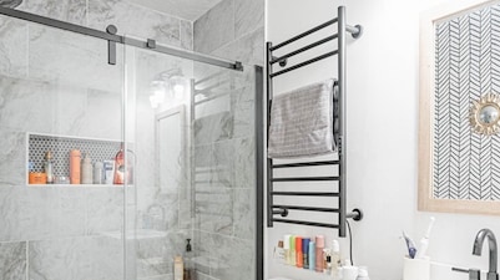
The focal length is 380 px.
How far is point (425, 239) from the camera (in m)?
1.317
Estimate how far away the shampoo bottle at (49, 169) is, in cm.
202.3
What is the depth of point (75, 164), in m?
2.096
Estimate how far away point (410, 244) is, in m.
1.345
